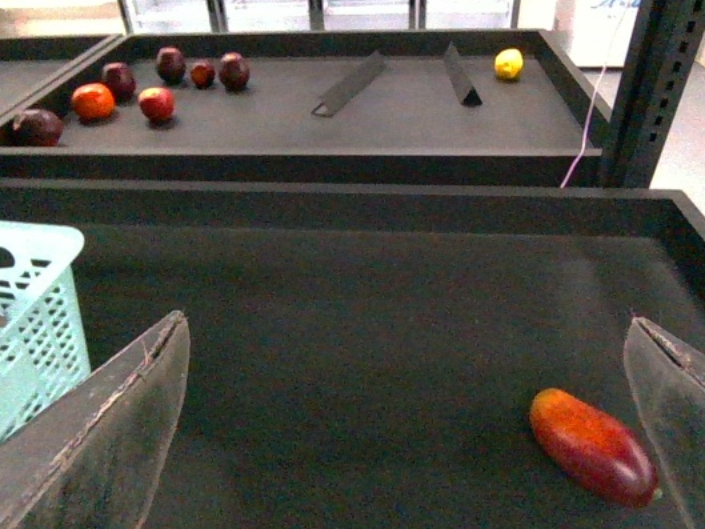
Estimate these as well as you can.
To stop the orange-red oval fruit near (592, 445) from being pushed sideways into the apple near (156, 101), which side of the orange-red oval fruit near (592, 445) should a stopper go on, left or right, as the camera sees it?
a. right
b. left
b
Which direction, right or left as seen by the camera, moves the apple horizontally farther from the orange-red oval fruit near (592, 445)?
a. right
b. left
b
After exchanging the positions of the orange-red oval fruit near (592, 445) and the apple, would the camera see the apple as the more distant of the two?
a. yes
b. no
b
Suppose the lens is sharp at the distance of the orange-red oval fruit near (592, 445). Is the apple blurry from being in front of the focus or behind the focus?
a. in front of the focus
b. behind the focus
b
